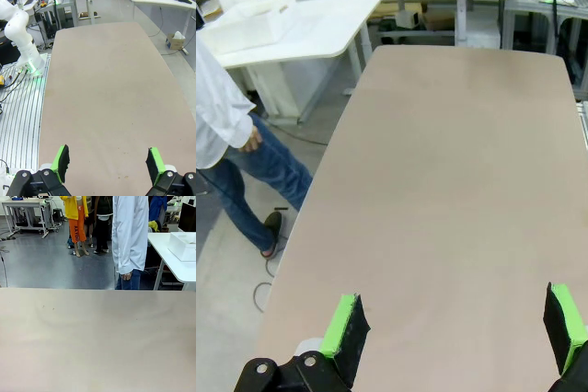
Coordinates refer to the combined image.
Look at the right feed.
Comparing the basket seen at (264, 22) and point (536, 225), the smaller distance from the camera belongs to point (536, 225).
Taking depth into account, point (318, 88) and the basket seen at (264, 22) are 1446mm apart.
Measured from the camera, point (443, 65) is 925mm away.
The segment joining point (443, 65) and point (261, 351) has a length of 861mm.
